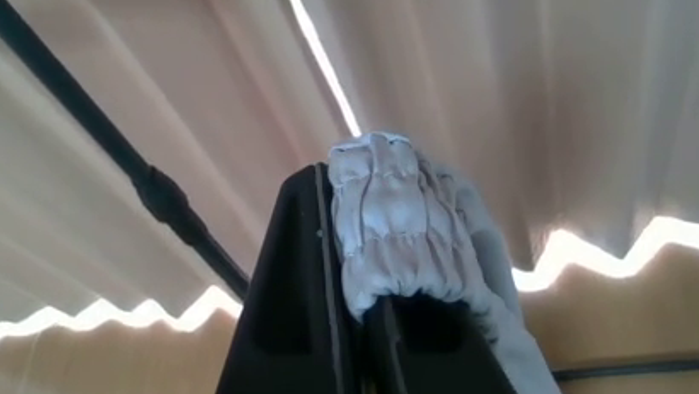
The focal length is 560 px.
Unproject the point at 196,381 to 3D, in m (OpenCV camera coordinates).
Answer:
(-0.387, 0.465, 1.365)

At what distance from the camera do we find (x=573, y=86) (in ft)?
2.550

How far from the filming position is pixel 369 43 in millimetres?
718

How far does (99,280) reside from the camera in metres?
1.294

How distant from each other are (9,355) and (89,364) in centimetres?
32.2

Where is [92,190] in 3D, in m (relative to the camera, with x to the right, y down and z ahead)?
(-0.459, -0.013, 0.956)

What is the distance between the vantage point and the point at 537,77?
767 mm

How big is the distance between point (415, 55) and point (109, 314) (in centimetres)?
121.1

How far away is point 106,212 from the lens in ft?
3.345

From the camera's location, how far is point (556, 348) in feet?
3.727

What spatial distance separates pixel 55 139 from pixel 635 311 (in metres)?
1.104

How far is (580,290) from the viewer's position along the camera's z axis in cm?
118.1

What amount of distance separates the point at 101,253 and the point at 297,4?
30.80 inches

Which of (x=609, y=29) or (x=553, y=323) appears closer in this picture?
(x=609, y=29)

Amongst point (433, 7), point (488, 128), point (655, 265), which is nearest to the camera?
point (433, 7)

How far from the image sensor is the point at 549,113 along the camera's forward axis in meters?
0.818

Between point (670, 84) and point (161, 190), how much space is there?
2.222 feet

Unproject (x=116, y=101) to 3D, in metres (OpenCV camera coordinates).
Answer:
(-0.336, -0.138, 0.775)

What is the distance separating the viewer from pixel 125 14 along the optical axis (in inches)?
25.45

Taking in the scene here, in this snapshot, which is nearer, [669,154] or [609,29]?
[609,29]

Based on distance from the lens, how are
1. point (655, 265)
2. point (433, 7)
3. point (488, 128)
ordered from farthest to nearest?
point (655, 265), point (488, 128), point (433, 7)

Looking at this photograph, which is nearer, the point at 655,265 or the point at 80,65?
the point at 80,65

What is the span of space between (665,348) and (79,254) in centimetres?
120.0
